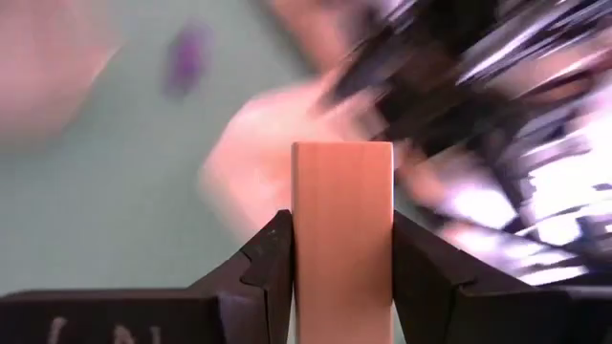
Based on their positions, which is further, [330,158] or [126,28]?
[126,28]

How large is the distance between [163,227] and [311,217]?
0.20m

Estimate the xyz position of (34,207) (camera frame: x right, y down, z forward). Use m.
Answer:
(-0.177, 0.021, 0.199)

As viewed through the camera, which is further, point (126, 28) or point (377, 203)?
point (126, 28)

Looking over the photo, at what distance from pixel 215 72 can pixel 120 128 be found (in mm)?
137

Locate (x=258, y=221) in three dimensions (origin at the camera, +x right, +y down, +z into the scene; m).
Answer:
(-0.045, 0.042, 0.280)

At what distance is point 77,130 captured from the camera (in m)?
0.23

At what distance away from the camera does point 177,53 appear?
0.33 meters

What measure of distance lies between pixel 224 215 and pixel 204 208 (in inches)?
0.78

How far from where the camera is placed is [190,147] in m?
0.29

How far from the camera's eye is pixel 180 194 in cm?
26.8

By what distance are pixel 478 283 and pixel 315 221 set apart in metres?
0.04

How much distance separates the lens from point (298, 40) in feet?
1.64

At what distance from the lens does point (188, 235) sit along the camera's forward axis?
0.26m

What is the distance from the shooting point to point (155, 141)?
0.894ft

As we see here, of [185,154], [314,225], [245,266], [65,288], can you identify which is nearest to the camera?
[245,266]

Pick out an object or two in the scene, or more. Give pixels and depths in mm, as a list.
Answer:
- salmon-pink block [341, 234]: 91 mm

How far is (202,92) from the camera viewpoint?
33.2 cm
